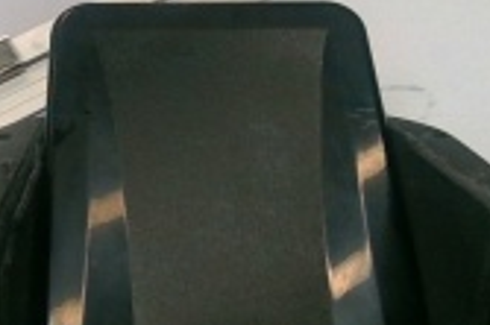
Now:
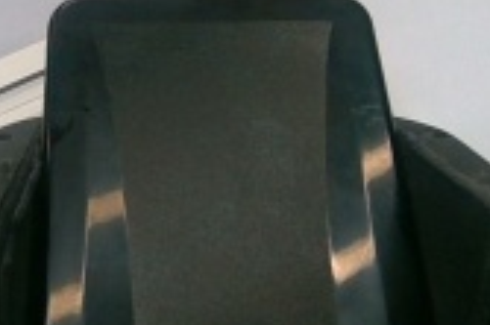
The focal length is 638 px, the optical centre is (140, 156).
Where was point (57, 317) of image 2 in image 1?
moved
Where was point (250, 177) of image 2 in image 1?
moved
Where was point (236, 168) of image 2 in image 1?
moved
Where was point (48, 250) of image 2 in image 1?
on the gripper
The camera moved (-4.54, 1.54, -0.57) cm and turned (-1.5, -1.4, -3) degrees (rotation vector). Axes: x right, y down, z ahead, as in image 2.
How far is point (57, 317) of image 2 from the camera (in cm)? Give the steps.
Same point in image 1: it moved, so can't triangulate
Estimated depth ≈ 6.9 cm
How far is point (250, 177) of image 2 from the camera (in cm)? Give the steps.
Same point in image 1: it moved, so can't triangulate
Estimated depth ≈ 7.6 cm
